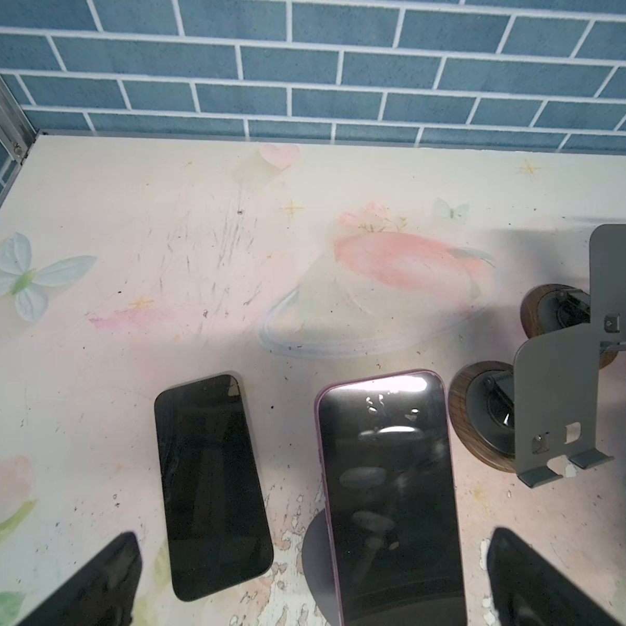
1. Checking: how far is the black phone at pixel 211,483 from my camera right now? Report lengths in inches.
The black phone at pixel 211,483 appears at a camera distance of 10.9 inches.
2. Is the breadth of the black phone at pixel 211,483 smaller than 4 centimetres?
no
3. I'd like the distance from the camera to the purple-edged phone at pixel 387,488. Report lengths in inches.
The distance between the lens and the purple-edged phone at pixel 387,488 is 7.2 inches.
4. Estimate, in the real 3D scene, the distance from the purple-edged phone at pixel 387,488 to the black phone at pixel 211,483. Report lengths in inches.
The Euclidean distance from the purple-edged phone at pixel 387,488 to the black phone at pixel 211,483 measures 6.0 inches.
